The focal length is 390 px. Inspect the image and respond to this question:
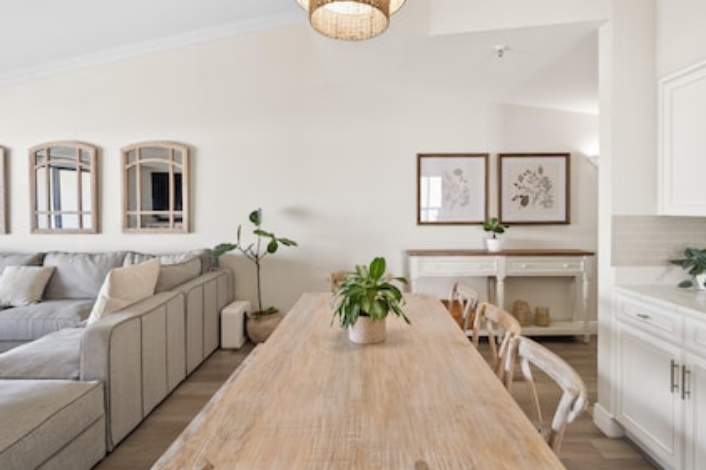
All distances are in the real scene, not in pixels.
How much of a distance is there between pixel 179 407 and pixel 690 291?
3.10m

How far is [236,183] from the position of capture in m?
4.10

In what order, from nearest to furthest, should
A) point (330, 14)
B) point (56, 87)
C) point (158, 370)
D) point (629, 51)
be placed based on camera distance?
point (330, 14)
point (629, 51)
point (158, 370)
point (56, 87)

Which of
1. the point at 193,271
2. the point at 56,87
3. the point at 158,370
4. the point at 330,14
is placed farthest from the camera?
the point at 56,87

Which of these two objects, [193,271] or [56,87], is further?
[56,87]

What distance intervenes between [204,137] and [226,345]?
2.08 m

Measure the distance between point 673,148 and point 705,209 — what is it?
39 centimetres

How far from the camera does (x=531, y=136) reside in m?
3.88

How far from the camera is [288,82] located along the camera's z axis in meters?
3.98

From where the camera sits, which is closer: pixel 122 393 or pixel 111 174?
pixel 122 393

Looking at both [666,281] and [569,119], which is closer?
[666,281]

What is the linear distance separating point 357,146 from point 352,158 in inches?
5.2

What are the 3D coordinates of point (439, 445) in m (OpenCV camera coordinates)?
(0.20, 0.47, 0.93)

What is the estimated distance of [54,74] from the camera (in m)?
4.15

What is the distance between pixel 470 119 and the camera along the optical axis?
153 inches

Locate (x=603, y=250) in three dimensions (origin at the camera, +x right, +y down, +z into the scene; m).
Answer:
(1.51, 0.08, 2.30)

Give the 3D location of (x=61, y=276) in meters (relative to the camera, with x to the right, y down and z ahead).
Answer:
(-2.70, 0.36, 3.82)

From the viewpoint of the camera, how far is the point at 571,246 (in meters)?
3.96

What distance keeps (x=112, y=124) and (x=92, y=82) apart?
49cm

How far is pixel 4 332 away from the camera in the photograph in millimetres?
3177

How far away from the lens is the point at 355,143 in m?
3.99

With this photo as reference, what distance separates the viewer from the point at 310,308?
6.90ft

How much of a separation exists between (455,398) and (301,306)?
1145 millimetres
